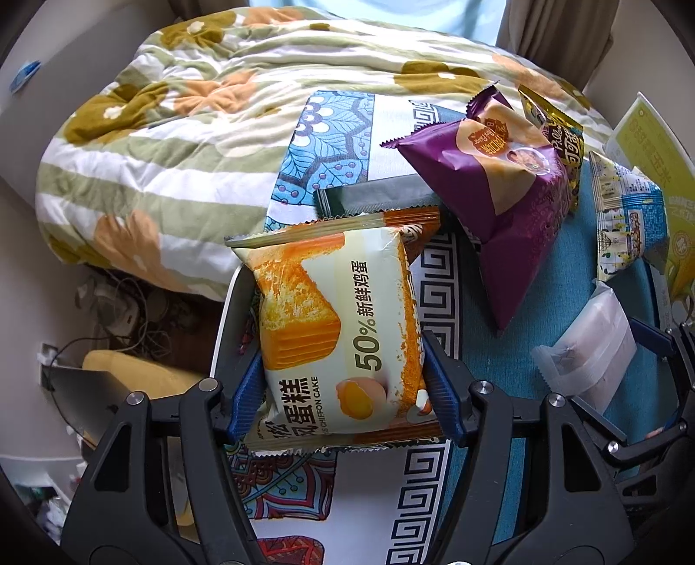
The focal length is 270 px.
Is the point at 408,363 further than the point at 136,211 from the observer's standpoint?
No

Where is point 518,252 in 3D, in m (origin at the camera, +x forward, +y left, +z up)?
(0.114, -0.085, 0.007)

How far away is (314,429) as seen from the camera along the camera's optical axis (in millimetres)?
82

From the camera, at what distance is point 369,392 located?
0.08 m

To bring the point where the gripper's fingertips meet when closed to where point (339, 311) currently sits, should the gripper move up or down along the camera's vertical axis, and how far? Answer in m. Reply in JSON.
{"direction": "up", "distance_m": 0.020}

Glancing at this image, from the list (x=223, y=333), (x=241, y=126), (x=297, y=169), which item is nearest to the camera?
(x=223, y=333)

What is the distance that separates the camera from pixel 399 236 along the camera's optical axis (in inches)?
3.82

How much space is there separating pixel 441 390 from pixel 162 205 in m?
0.53

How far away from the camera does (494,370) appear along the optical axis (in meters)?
0.13

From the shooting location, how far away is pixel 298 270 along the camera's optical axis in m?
0.09

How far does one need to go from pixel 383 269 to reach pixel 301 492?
5.01 inches

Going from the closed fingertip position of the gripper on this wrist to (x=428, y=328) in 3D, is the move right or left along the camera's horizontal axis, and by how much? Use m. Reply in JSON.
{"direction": "right", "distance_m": 0.045}

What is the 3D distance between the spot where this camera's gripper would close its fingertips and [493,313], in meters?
0.08

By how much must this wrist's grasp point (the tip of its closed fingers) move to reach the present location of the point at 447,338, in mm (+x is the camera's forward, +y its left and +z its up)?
(8, -56, -6)

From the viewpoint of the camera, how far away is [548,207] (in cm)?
10.4

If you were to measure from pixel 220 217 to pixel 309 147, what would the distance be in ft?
0.93

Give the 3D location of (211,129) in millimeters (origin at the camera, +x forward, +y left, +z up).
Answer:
(468, 291, 292)

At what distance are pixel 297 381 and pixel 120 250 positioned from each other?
23.26 inches

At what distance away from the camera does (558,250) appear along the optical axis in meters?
0.16

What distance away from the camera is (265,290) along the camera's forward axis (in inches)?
3.53

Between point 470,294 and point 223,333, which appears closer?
point 223,333

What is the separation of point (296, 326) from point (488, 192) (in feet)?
0.32

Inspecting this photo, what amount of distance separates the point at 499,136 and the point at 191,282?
0.50m

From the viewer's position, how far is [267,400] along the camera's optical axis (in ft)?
0.28

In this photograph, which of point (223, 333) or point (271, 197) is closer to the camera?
point (223, 333)

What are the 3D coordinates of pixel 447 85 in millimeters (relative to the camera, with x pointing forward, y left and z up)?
(501, -239, 430)

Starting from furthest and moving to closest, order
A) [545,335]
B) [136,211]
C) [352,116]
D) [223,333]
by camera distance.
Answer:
[136,211] > [352,116] > [545,335] > [223,333]
